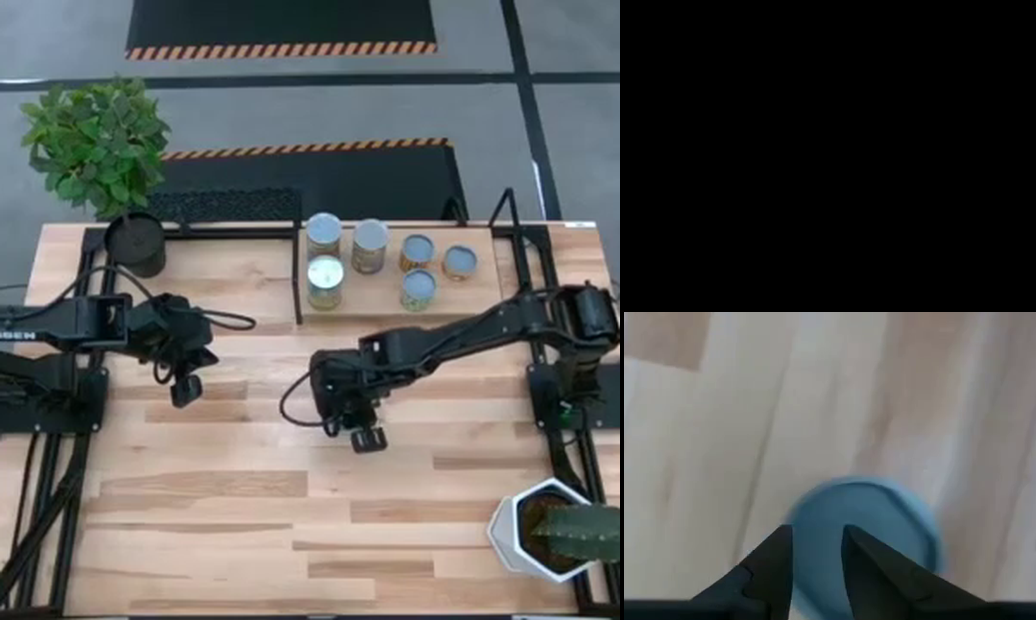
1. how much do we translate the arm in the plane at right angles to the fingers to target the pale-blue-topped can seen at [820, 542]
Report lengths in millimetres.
1 right, 7 down
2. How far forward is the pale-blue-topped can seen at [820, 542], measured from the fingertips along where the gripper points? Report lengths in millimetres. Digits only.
11
